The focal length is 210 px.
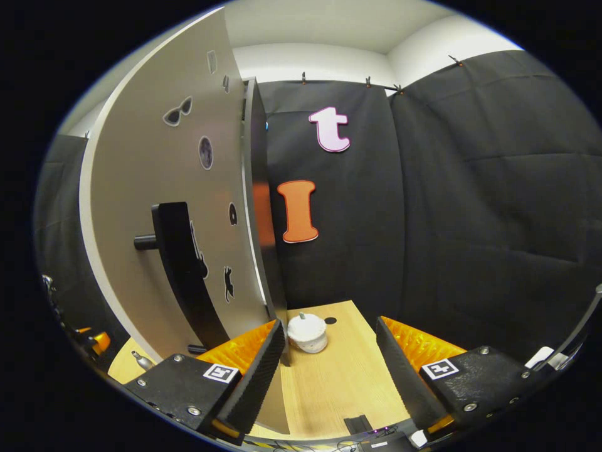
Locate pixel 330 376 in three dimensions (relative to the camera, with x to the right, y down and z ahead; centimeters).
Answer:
(2.2, 16.6, 14.0)

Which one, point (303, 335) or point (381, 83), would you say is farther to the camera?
point (381, 83)

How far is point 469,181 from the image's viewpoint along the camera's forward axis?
6.74 inches

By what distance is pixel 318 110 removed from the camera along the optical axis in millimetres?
249

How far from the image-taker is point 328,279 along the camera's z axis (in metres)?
0.286

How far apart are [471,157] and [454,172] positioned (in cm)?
3.5

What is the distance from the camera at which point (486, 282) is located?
0.154 m

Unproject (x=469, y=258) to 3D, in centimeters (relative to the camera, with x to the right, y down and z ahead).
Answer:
(20.9, 4.6, 18.0)

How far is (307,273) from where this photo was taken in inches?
11.13

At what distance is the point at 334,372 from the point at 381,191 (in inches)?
10.75

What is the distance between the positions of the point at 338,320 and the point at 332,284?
0.066 metres

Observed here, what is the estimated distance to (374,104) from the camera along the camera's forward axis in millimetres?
253

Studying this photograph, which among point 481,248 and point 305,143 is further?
point 305,143

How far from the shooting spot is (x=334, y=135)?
25.8cm

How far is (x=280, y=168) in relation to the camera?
25.8 cm

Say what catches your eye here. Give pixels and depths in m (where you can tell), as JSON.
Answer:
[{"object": "open cabinet door", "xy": [175, 207]}, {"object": "table", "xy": [338, 383]}, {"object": "small white lidded pot", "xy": [308, 331], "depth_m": 0.169}, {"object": "bottle", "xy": [142, 360]}]

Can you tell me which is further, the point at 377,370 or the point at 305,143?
the point at 305,143

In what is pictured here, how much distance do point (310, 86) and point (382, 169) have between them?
7.44 inches
